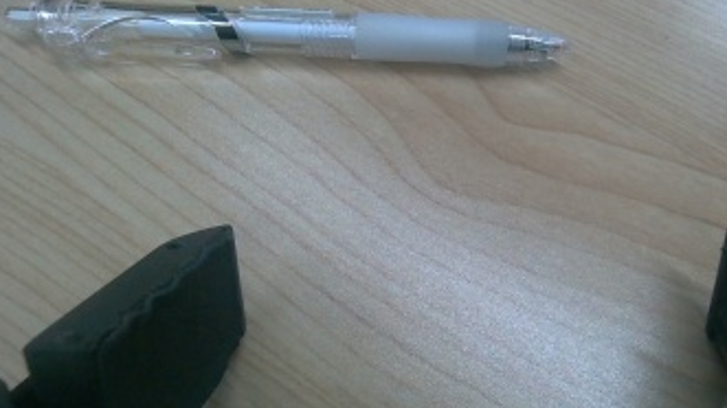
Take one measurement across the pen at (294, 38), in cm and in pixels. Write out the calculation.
Real span ≈ 14.4 cm
Edge pixels: (20, 27), (562, 50)
Span in pixels = √((562 − 20)² + (50 − 27)²) = 542 px
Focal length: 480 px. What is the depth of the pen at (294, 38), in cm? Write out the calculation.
Distance from the camera = focal length × real span ÷ span in pixels = 480 × 14.4 ÷ 542 = 12.8 cm
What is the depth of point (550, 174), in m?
0.11
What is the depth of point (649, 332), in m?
0.10
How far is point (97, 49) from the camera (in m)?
0.13
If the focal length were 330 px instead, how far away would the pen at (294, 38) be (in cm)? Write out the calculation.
Distance from the camera = focal length × real span ÷ span in pixels = 330 × 14.4 ÷ 542 = 8.8 cm
